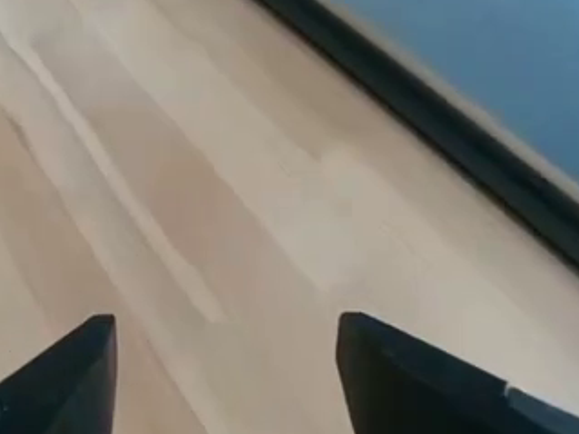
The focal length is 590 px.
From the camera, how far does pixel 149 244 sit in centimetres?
35.5

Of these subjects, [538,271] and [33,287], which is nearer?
[538,271]

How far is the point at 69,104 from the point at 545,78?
1.114 m

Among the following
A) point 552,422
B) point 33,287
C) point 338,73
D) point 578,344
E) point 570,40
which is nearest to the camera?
point 552,422

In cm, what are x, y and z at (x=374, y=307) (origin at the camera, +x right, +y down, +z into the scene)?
(4.3, 4.8, 32.0)

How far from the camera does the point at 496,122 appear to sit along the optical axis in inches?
13.65

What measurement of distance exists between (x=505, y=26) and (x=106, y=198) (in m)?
1.200

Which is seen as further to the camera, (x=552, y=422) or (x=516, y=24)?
(x=516, y=24)

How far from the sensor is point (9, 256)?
367mm

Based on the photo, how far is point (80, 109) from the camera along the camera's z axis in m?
0.411

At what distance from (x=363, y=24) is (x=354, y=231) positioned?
0.138m

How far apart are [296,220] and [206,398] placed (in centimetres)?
11.4

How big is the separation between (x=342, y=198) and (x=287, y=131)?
0.192 ft

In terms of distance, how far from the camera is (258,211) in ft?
1.161

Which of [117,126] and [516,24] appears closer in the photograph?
[117,126]

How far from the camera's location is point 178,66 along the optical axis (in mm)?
412

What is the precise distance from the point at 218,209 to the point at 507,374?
6.97 inches

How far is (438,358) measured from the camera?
87mm

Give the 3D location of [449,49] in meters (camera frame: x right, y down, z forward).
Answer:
(0.332, -0.357, 1.351)

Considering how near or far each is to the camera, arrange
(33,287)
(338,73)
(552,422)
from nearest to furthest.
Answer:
(552,422) → (33,287) → (338,73)

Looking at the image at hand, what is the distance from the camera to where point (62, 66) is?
17.01 inches

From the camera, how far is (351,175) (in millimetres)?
355

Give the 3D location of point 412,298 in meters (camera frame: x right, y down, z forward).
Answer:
(0.062, 0.043, 0.319)
